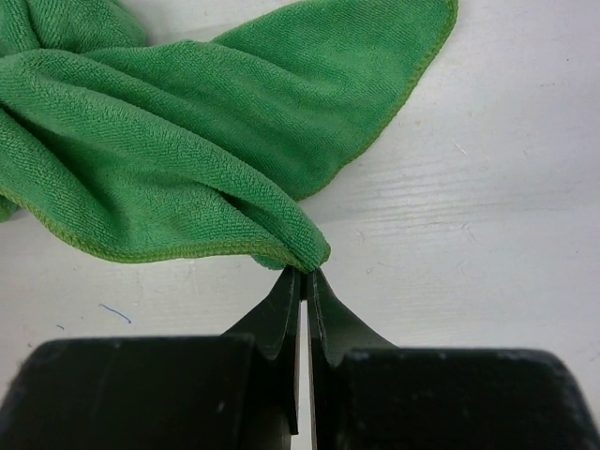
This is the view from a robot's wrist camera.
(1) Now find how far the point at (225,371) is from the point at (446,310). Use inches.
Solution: 9.0
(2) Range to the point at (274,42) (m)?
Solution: 0.182
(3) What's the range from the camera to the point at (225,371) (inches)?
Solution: 1.3
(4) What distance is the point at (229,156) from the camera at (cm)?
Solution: 14.7
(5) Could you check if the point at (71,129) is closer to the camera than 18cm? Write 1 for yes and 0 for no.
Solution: 1
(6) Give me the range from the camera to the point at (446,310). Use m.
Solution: 0.236
